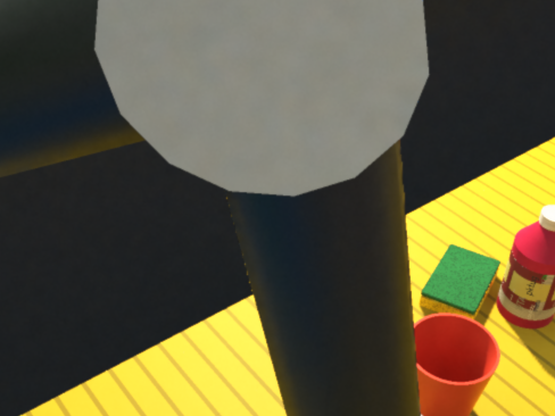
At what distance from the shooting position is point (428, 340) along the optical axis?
709 mm

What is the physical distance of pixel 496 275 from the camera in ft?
2.857

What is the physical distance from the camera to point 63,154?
0.281 m

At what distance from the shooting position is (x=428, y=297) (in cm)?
81.9

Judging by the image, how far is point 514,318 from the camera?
805 mm

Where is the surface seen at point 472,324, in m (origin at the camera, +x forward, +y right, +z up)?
(0.690, 0.196, -0.117)

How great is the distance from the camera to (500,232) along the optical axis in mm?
945

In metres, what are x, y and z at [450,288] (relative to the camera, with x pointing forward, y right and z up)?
(0.825, 0.208, -0.096)

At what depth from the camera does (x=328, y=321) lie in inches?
12.14

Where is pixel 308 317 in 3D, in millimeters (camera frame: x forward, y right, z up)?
(308, 14, -49)

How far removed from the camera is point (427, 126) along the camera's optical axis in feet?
4.663

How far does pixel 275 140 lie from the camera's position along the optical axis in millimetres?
234
